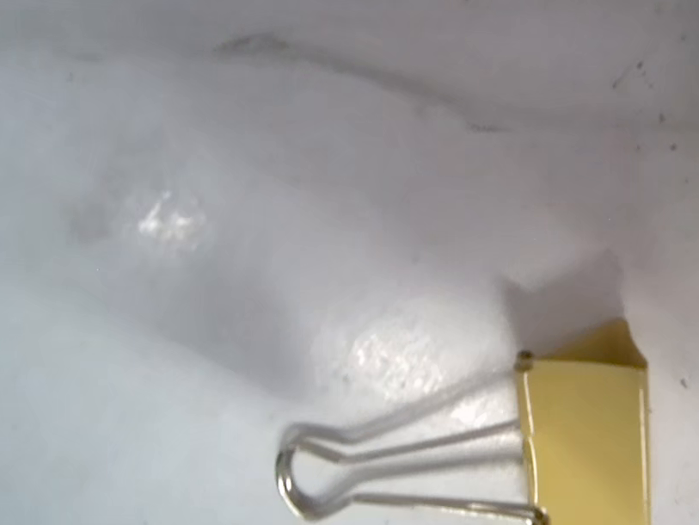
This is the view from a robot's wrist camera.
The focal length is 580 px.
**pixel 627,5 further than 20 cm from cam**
no

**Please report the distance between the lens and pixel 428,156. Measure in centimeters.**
10.9 cm

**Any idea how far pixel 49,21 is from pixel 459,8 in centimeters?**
6.7 cm

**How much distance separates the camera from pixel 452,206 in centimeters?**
11.1 cm

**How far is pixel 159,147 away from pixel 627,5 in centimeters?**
8.7 cm

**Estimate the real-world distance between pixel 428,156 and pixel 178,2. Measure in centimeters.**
4.7 cm

